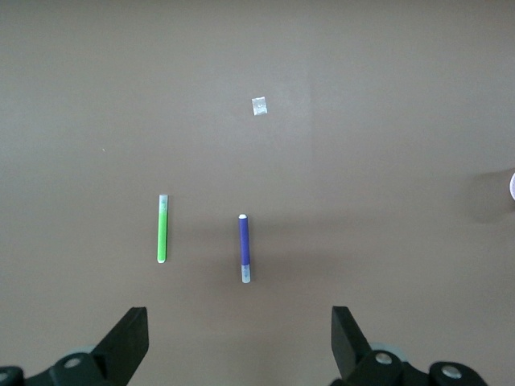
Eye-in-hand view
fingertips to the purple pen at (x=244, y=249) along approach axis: 16.6 in
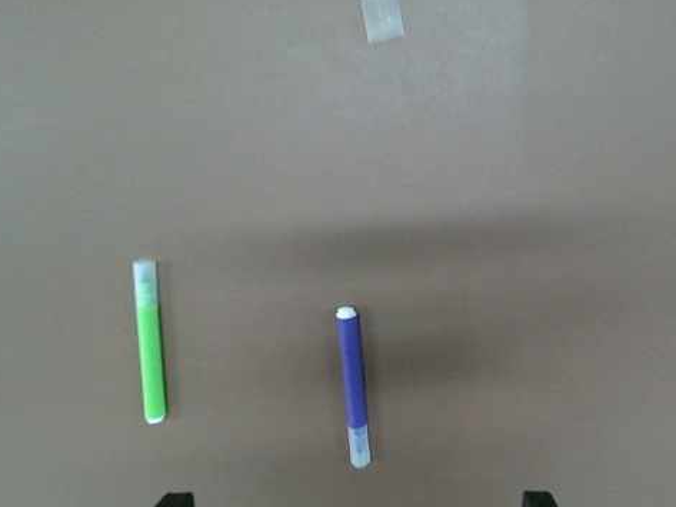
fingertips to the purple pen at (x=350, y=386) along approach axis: 10.2 in
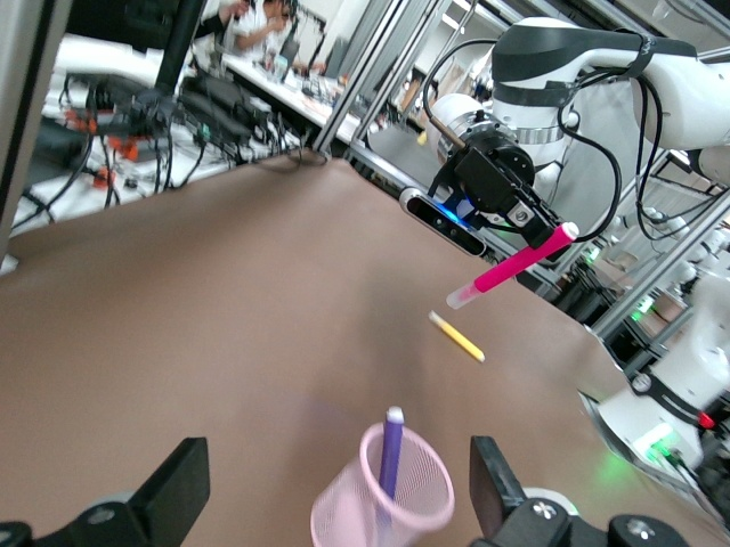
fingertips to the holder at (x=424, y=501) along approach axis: 6.5 in
